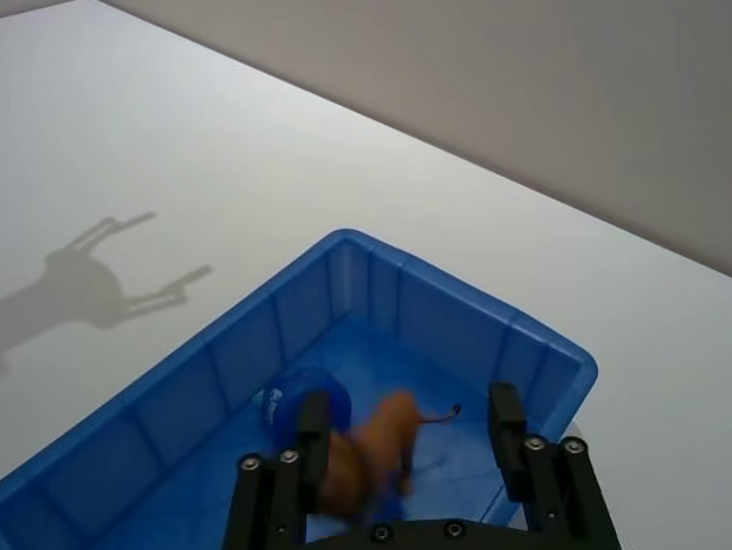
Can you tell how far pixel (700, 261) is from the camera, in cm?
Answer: 45 cm
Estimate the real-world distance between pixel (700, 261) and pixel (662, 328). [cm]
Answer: 10 cm
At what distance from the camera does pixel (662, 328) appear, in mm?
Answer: 393 mm
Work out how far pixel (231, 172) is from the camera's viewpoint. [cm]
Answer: 53 cm
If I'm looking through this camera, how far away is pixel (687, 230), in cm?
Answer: 44 cm
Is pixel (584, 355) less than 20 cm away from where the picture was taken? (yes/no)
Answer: No
